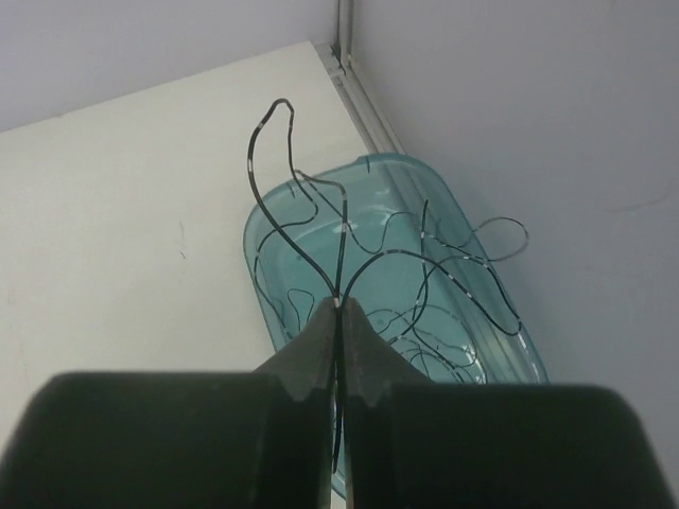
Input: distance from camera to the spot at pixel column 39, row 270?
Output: It's roughly 21.1 in from the lens.
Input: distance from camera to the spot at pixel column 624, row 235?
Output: It's roughly 12.5 in from the lens.
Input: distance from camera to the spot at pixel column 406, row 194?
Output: It's roughly 21.2 in from the lens.
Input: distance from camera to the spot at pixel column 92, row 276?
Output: It's roughly 21.1 in from the lens.
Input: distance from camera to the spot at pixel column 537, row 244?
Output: It's roughly 16.7 in from the lens.
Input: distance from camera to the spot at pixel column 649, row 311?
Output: It's roughly 12.6 in from the lens.
